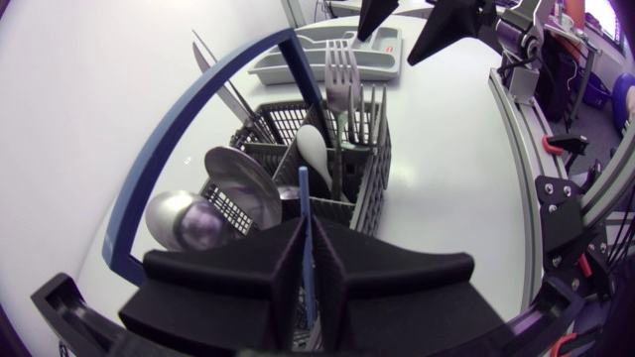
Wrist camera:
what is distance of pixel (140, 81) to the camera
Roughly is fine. 66 cm
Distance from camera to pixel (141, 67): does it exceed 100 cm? no
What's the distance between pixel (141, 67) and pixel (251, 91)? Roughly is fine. 49 cm
